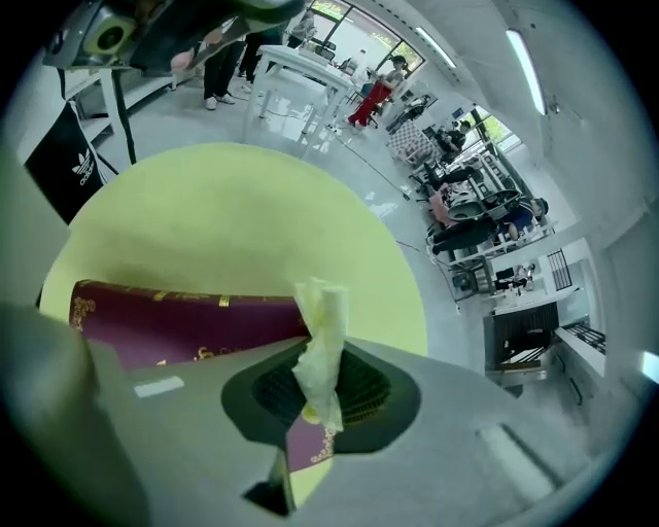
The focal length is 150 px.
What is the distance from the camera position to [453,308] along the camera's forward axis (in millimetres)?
1892

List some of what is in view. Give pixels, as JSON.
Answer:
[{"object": "cloth", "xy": [321, 329]}]

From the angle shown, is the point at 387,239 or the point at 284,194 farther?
the point at 387,239

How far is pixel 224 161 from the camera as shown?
0.564ft

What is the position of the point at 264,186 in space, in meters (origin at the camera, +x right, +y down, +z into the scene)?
(-0.087, -0.099, 0.192)

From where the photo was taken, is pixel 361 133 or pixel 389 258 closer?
pixel 389 258

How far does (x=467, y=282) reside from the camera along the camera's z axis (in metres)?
2.026

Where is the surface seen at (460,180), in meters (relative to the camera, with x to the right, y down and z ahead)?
(2.360, -1.389, 2.046)

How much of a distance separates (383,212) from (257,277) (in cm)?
173.0

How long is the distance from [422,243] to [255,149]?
2.233 m

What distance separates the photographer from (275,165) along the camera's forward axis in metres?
0.210

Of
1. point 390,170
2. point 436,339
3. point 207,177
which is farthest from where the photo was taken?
point 390,170

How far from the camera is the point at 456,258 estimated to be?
2215 millimetres

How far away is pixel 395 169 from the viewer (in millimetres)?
2390

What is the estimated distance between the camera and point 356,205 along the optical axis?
26.9 centimetres

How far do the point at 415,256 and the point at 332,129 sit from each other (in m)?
2.045

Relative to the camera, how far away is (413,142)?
2.127m

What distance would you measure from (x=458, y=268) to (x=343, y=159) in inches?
102.39
